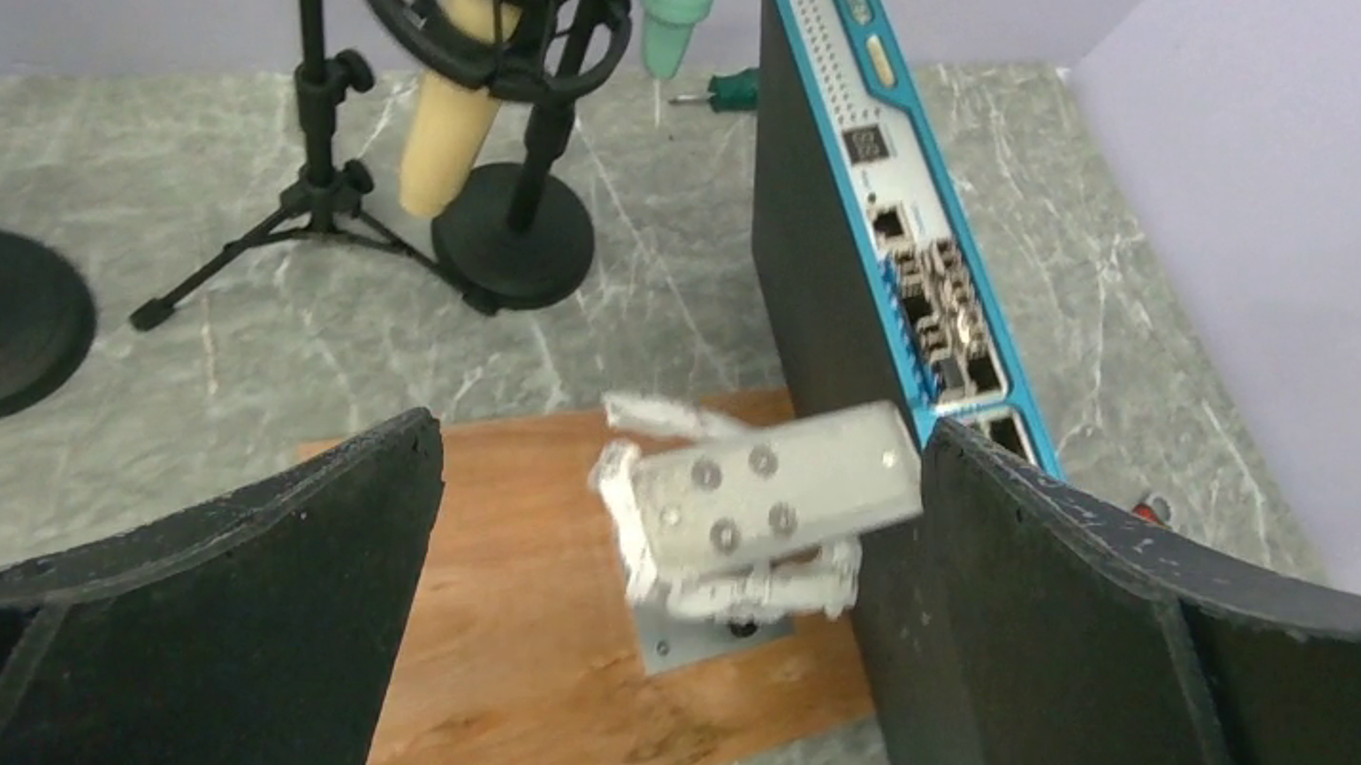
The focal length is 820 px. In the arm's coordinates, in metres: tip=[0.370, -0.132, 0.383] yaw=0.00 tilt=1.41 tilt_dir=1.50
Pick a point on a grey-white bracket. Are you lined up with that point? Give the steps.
Grey-white bracket: at (775, 510)
Going straight down, the gripper lands at: (458, 661)
Gap right in the picture ~ 0.066 m
Gap up in the picture ~ 0.019 m
Picture right, in the arm's axes = (cos(yaw), sin(yaw)) = (cos(0.00), sin(0.00)) = (1.000, 0.000)
Picture up, in the arm's axes = (-sin(yaw), cos(yaw)) = (0.000, 1.000)
Move = gap right * picture right + gap up * picture up = 0.066 * (1.000, 0.000) + 0.019 * (0.000, 1.000) = (0.066, 0.019) m
Target = tip + move = (0.370, -0.132) + (0.066, 0.019) = (0.436, -0.113) m
Length of the move = sqrt(0.066**2 + 0.019**2) = 0.069 m
Lined up (within 0.02 m)? 0.069 >= 0.02, so no
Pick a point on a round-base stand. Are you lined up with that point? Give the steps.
Round-base stand: at (516, 238)
Going straight down, the gripper lands at: (458, 661)
Gap right in the picture ~ -0.004 m
Gap up in the picture ~ 0.263 m
Picture right, in the arm's axes = (cos(yaw), sin(yaw)) = (cos(0.00), sin(0.00)) = (1.000, 0.000)
Picture up, in the arm's axes = (-sin(yaw), cos(yaw)) = (0.000, 1.000)
Move = gap right * picture right + gap up * picture up = -0.004 * (1.000, 0.000) + 0.263 * (0.000, 1.000) = (-0.004, 0.263) m
Target = tip + move = (0.370, -0.132) + (-0.004, 0.263) = (0.366, 0.131) m
Length of the move = sqrt((-0.004)**2 + 0.263**2) = 0.263 m
Lined up (within 0.02 m)? 0.263 >= 0.02, so no
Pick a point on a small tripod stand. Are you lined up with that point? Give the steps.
Small tripod stand: at (313, 195)
Going straight down, the gripper lands at: (458, 661)
Gap right in the picture ~ -0.122 m
Gap up in the picture ~ 0.229 m
Picture right, in the arm's axes = (cos(yaw), sin(yaw)) = (cos(0.00), sin(0.00)) = (1.000, 0.000)
Picture up, in the arm's axes = (-sin(yaw), cos(yaw)) = (0.000, 1.000)
Move = gap right * picture right + gap up * picture up = -0.122 * (1.000, 0.000) + 0.229 * (0.000, 1.000) = (-0.122, 0.229) m
Target = tip + move = (0.370, -0.132) + (-0.122, 0.229) = (0.248, 0.097) m
Length of the move = sqrt((-0.122)**2 + 0.229**2) = 0.259 m
Lined up (within 0.02 m)? 0.259 >= 0.02, so no
